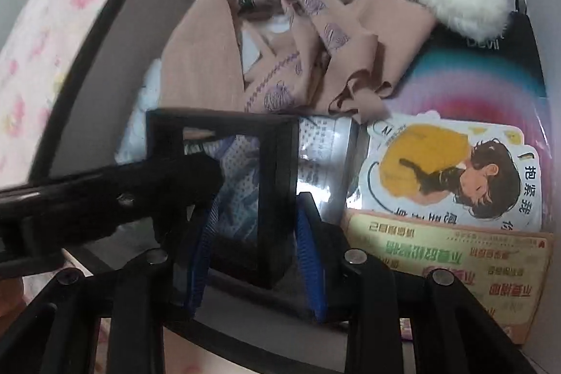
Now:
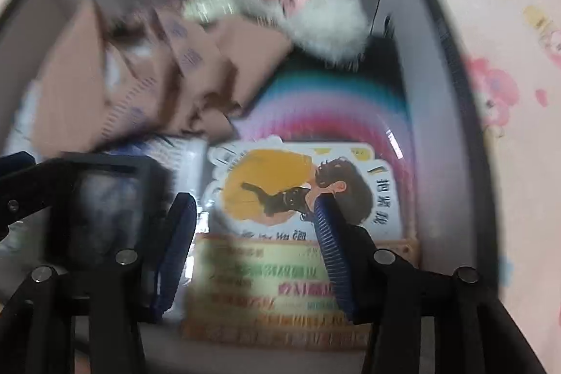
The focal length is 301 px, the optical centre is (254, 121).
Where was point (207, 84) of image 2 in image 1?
[357, 61]
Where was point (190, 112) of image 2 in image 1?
[341, 91]
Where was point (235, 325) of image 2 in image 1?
hidden
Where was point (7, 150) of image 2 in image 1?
[130, 130]
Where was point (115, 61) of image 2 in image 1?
[251, 38]
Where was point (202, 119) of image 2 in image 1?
[353, 98]
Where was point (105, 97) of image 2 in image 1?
[244, 75]
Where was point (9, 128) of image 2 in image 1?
[132, 108]
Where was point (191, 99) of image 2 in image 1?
[341, 77]
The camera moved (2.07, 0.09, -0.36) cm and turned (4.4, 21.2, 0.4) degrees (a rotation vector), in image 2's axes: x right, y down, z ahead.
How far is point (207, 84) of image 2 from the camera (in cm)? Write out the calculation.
In image 1: (357, 61)
Lens distortion: too large to triangulate
Depth by eye ≈ 15.1 cm
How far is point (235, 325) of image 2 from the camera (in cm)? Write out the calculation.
In image 1: hidden, so can't triangulate
Depth by eye ≈ 11.4 cm
